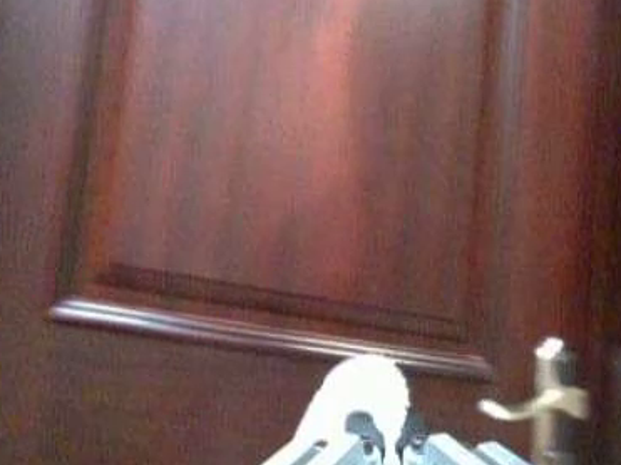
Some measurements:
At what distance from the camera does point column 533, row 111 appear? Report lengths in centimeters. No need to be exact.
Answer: 55
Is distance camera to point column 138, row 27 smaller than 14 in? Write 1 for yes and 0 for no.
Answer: 0
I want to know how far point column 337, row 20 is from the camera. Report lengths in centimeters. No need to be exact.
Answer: 54
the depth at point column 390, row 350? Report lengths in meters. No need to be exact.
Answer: 0.52
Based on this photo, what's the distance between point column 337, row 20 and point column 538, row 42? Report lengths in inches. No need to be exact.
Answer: 8
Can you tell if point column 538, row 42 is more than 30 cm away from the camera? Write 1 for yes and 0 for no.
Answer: 1
